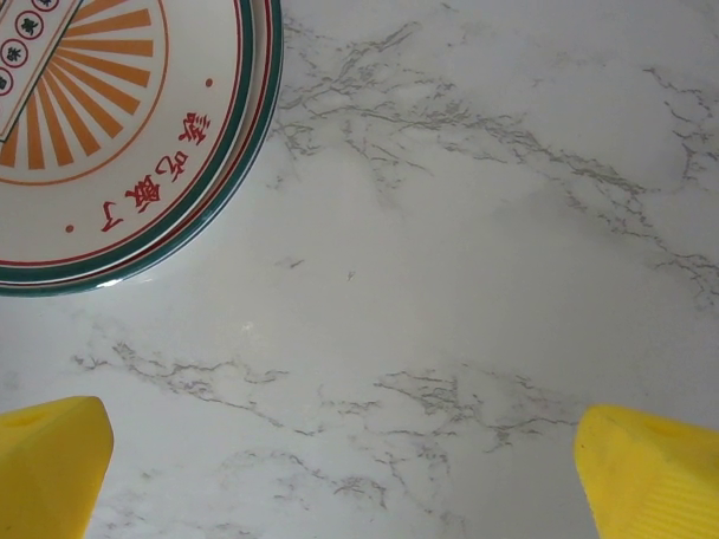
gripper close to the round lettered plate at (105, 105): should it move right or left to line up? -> left
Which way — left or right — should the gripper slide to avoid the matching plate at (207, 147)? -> right
